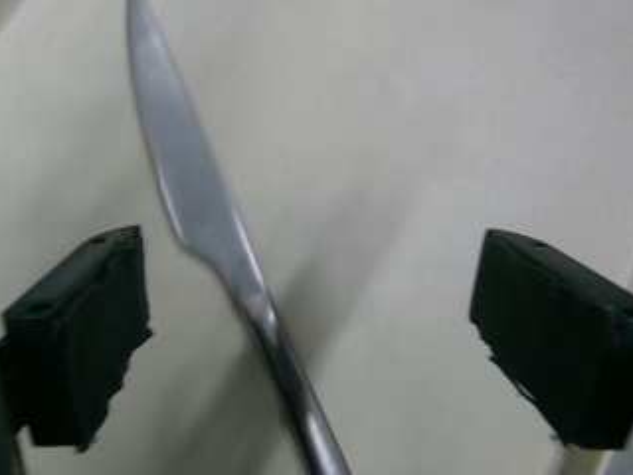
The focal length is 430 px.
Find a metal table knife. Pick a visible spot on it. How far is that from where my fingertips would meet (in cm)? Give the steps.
Where the fingertips would meet: pixel (307, 266), depth ≈ 11.4 cm
Metal table knife: pixel (198, 204), depth ≈ 15.4 cm
Forward = object depth - fingertip depth = 15.4 - 11.4 = 4.0 cm
Right of the fingertips ≈ -3.5 cm
Down from the fingertips ≈ -1.9 cm
Straight-line distance = √(forward² + right² + down²) = √(4.0² + (-3.5)² + (-1.9)²) = 5.6 cm
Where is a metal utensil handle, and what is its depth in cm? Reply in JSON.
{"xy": [319, 448], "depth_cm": 15.0}
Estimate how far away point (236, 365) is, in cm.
14.9
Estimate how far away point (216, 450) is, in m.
0.145
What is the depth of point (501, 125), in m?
0.173
